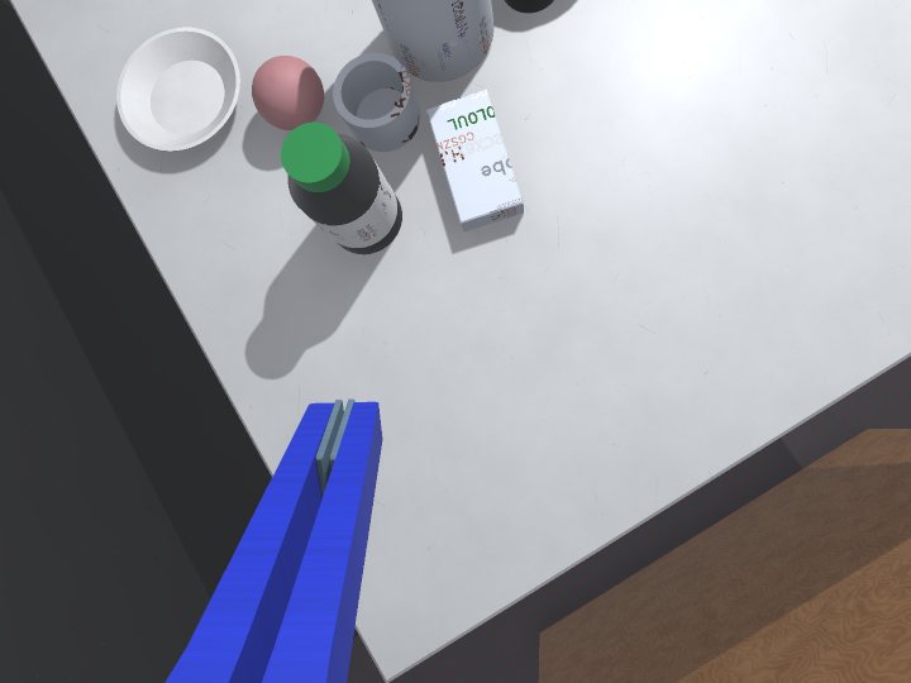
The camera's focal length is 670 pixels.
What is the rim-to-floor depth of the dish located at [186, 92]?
1 centimeter
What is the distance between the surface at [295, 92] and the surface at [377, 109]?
5 centimeters
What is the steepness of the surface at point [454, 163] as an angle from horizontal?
0 degrees
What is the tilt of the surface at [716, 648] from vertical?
0 degrees
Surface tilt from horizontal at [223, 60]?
40 degrees
